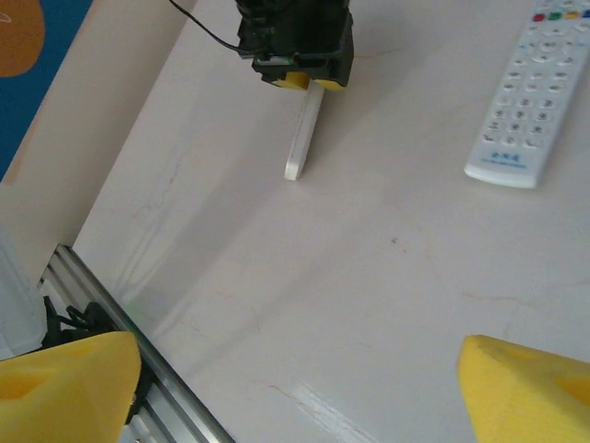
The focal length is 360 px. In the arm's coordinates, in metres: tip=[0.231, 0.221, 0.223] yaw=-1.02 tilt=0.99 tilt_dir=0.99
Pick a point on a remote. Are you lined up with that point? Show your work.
Remote: pixel (530, 101)
Spot straight below the gripper: (458, 363)
Error right in the picture ≈ 0.080 m
Error up in the picture ≈ 0.175 m
Picture right, in the arm's axes = (cos(yaw), sin(yaw)) = (cos(-1.02), sin(-1.02)) = (0.523, -0.852)
Picture up, in the arm's axes = (-sin(yaw), cos(yaw)) = (0.852, 0.523)
Move = error right · picture right + error up · picture up = 0.080 · (0.523, -0.852) + 0.175 · (0.852, 0.523) = (0.191, 0.023) m
New position = tip + move = (0.231, 0.221) + (0.191, 0.023) = (0.422, 0.244) m
Distance to move = √(0.191² + 0.023²) = 0.192 m
Lined up (within 0.02 m)? 0.192 ≥ 0.02, so no
